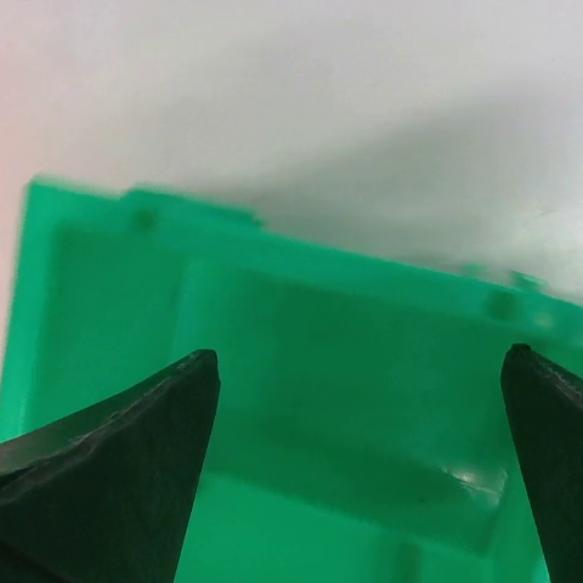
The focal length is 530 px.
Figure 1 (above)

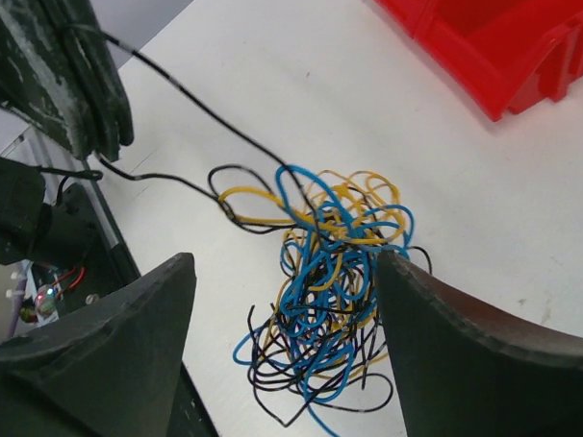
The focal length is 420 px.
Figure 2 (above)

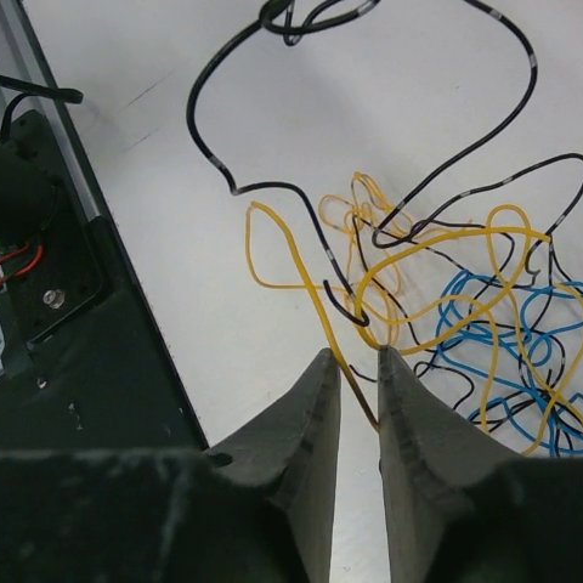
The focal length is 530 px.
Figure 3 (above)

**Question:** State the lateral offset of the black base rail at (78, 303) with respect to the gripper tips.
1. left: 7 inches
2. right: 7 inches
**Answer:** 1

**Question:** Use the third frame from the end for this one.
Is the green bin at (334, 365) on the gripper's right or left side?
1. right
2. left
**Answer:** 2

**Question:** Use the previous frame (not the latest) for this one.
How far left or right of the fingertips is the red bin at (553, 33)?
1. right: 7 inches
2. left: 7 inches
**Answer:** 1

